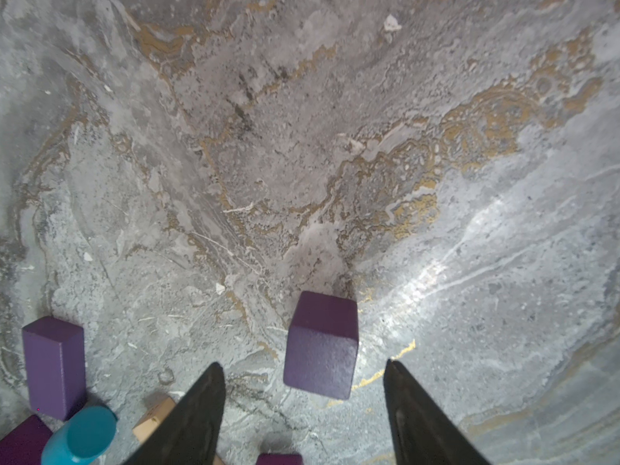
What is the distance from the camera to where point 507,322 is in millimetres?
124

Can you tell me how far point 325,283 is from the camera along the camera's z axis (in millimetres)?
134

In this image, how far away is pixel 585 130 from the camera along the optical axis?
10.2cm

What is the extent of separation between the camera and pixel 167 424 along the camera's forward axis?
67 mm

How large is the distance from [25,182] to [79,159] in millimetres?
43

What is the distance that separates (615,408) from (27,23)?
336 millimetres

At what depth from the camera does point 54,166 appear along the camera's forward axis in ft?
0.476

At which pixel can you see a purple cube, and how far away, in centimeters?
[320,342], 10.9 centimeters

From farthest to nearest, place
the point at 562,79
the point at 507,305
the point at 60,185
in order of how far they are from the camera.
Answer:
1. the point at 60,185
2. the point at 507,305
3. the point at 562,79

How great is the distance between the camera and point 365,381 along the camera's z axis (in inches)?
5.67

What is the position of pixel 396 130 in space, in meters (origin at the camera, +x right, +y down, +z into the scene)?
(0.037, -0.041, 0.113)

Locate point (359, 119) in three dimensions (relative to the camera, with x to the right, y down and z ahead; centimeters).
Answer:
(2.2, -4.6, 11.4)

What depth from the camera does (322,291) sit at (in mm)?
136

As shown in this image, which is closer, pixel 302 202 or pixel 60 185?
pixel 302 202

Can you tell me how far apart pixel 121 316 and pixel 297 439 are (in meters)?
0.130

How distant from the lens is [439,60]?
4.10 inches

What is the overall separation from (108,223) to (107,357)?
8.8 cm

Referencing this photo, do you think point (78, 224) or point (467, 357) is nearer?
point (467, 357)
